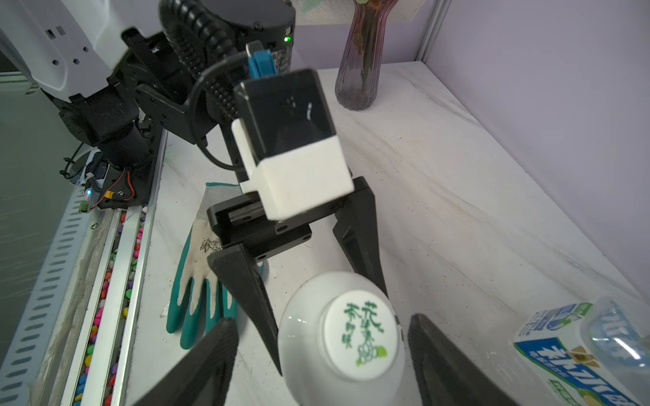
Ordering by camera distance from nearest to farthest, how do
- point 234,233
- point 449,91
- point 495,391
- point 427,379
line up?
point 495,391, point 427,379, point 234,233, point 449,91

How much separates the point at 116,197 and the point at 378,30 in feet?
1.741

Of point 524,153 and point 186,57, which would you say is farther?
point 524,153

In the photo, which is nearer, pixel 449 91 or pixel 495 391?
pixel 495 391

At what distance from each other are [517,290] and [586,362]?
177mm

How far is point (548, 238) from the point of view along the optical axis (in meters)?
0.388

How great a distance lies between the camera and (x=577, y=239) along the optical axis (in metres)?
0.390

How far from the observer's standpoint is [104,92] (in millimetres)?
306

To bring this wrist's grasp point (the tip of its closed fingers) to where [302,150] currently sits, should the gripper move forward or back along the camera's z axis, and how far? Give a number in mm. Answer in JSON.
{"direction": "back", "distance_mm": 17}

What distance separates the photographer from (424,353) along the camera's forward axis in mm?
82

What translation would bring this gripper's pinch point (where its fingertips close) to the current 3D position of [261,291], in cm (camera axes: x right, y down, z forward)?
(-3.7, 0.2, 4.4)

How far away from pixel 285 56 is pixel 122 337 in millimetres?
360

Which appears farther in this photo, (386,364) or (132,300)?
(132,300)

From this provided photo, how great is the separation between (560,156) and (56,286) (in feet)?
2.770

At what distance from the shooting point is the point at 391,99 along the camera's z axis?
585mm

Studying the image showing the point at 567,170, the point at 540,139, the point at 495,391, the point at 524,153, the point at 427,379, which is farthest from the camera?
the point at 524,153

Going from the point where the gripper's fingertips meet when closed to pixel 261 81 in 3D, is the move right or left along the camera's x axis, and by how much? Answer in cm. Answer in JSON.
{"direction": "left", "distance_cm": 2.1}

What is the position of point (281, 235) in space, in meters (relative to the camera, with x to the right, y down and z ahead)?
(-0.032, 0.028, 0.184)

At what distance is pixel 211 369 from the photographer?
76 millimetres

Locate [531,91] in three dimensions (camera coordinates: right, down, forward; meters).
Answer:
(0.430, -0.203, 0.465)

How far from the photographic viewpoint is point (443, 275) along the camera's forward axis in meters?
0.343

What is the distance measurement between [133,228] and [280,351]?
359 millimetres

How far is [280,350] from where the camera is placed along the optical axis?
12.5cm

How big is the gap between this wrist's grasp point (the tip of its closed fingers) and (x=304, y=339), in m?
0.031

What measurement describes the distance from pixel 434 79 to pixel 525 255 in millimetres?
491

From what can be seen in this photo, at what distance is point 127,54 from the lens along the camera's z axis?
178mm

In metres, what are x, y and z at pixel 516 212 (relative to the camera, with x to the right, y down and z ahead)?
(0.355, 0.024, 0.413)
